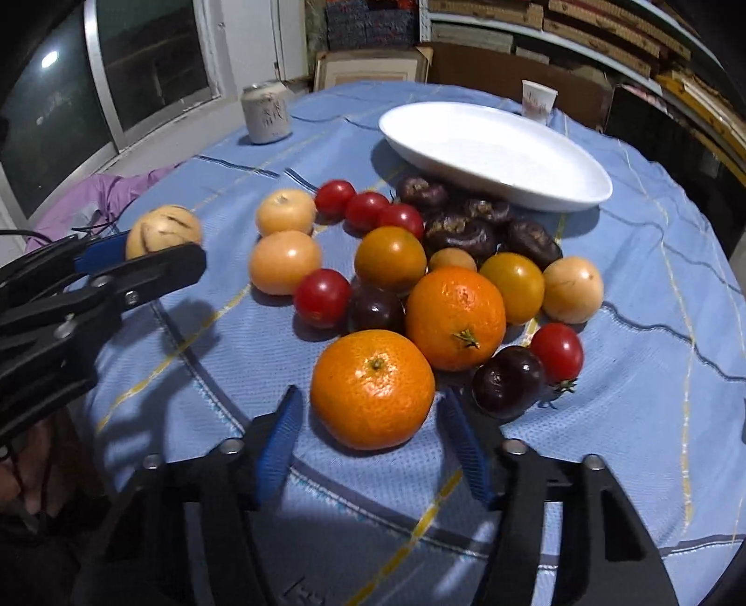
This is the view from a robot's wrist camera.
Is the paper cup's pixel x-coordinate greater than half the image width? yes
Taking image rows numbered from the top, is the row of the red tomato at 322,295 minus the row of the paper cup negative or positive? positive
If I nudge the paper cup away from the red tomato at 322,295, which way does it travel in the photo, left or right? right
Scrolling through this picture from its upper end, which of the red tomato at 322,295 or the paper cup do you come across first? the paper cup
